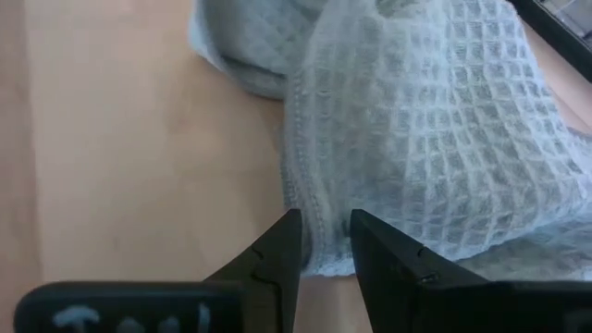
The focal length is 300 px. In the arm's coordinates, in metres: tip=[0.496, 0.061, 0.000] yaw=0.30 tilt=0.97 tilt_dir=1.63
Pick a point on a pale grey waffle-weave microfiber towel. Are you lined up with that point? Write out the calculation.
Pale grey waffle-weave microfiber towel: at (430, 142)
Going straight down, the gripper lands at: (326, 219)
Error right in the image ≈ 0.034 m
Error up in the image ≈ 0.026 m
Image right, in the arm's axes = (cos(yaw), sin(yaw)) = (cos(0.30), sin(0.30)) = (0.955, 0.296)
Image up, in the arm's axes = (-sin(yaw), cos(yaw)) = (-0.296, 0.955)
Move = error right * image right + error up * image up = 0.034 * (0.955, 0.296) + 0.026 * (-0.296, 0.955) = (0.025, 0.035) m
Goal = tip + move = (0.496, 0.061) + (0.025, 0.035) = (0.521, 0.096) m
Length of the move = sqrt(0.025^2 + 0.035^2) = 0.043 m
Lined up (within 0.02 m)? 0.043 >= 0.02, so no
